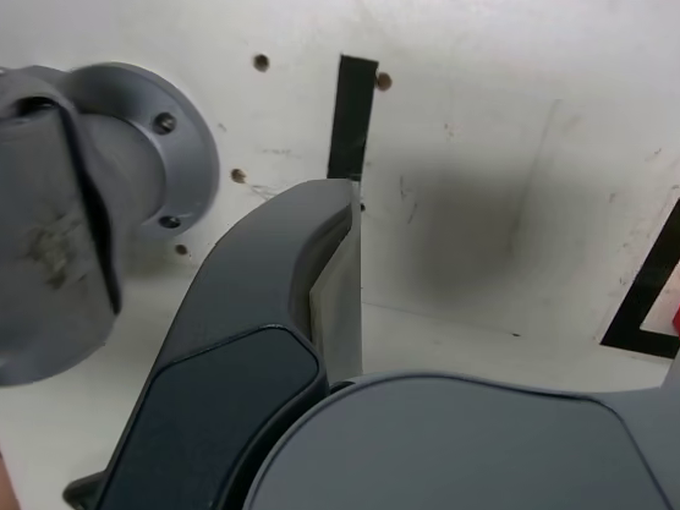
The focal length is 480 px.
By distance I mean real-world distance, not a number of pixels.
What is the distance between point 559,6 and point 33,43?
0.28 meters

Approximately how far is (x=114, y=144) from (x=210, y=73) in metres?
0.06

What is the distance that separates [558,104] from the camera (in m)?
0.24

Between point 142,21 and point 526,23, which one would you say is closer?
point 526,23

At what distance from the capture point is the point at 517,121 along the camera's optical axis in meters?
0.24

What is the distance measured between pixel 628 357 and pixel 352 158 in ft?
0.73

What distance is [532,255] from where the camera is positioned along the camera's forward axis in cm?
28.3

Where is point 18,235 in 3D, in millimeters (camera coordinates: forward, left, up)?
(175, 118, 7)

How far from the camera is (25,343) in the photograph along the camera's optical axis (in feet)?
0.64

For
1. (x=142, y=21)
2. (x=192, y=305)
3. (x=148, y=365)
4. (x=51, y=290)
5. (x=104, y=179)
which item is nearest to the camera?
(x=192, y=305)

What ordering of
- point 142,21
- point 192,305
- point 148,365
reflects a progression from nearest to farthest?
point 192,305
point 142,21
point 148,365

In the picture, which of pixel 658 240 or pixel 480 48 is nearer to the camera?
pixel 480 48

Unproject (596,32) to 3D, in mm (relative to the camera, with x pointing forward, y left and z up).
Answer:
(220, -120, 105)

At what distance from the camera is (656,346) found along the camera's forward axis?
0.999ft

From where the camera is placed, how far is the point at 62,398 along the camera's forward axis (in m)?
0.42

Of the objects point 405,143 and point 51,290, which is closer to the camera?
point 51,290

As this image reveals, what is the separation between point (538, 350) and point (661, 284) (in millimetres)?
83

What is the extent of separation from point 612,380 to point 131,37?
0.37m

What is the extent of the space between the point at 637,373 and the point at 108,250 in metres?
0.33

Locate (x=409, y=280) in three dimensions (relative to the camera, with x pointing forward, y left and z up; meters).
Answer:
(0.305, -0.044, -0.016)

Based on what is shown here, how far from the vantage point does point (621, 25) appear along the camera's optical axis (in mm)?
216

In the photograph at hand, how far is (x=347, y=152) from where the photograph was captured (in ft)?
0.88

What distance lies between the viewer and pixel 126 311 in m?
0.36
